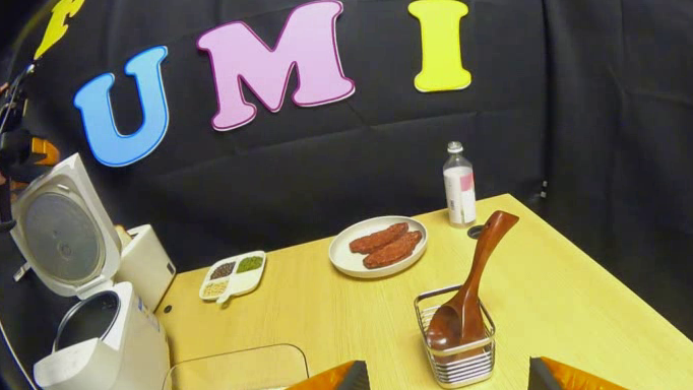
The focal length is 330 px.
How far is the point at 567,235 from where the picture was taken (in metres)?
0.885

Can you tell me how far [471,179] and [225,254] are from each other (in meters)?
0.680

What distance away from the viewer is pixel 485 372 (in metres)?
0.286

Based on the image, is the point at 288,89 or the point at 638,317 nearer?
the point at 638,317

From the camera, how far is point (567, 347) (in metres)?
0.290

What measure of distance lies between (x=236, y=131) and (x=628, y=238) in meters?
1.091

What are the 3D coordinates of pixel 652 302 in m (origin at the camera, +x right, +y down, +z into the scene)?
(0.833, 0.336, 0.561)

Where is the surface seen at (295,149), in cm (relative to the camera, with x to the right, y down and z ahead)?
(-13.2, -12.6, 80.3)

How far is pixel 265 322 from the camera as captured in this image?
52.3cm

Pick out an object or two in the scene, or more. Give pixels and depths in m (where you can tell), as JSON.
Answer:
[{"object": "bottle", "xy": [459, 197], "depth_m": 0.625}, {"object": "wooden spoon", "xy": [471, 286], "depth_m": 0.319}, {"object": "wire holder", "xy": [458, 352]}, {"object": "clear container", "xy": [225, 373]}, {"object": "yellow table", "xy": [524, 297], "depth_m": 0.406}, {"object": "plate", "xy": [344, 252], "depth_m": 0.667}]

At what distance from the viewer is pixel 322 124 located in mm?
793

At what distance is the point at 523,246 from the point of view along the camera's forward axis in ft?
1.719

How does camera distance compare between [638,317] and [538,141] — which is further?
[538,141]

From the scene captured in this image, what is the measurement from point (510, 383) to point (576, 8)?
1.020 meters

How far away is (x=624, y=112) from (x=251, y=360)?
0.962 metres

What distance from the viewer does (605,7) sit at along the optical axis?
1.692ft

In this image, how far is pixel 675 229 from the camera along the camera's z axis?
1.589ft

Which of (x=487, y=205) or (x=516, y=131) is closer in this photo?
(x=487, y=205)
